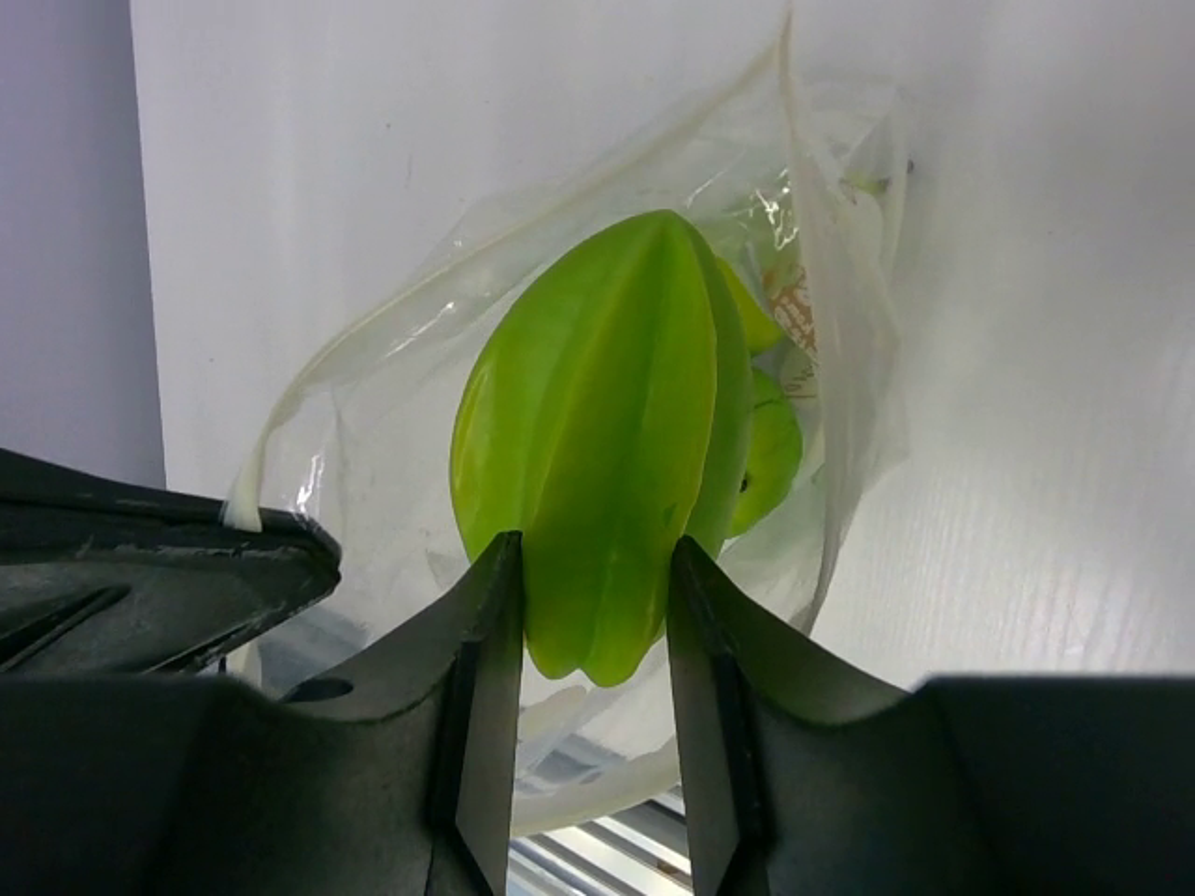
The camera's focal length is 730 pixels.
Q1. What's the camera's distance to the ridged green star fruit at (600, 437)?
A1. 13.0 cm.

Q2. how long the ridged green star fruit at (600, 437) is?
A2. 9.0 cm.

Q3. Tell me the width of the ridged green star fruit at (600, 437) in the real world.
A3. 6.1 cm.

